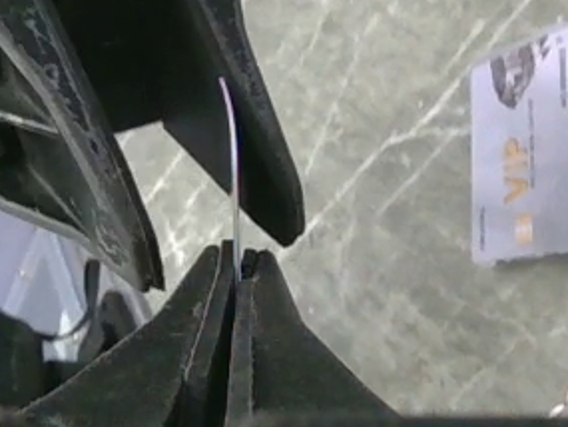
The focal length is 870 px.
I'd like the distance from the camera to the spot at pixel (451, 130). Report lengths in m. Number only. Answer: 0.411
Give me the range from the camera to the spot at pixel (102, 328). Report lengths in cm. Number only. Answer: 64.9
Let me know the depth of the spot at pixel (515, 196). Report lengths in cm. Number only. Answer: 35.6
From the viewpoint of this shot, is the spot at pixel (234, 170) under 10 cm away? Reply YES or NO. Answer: NO
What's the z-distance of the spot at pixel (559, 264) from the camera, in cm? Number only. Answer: 34.7
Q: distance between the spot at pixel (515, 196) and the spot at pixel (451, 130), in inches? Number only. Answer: 2.6
